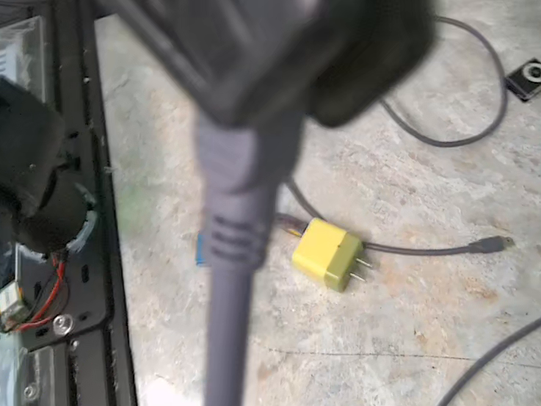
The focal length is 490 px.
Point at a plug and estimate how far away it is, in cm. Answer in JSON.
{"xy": [327, 251], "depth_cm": 39.9}
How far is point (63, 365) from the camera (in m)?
0.392
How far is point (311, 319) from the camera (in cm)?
39.6
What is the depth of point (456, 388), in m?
0.356
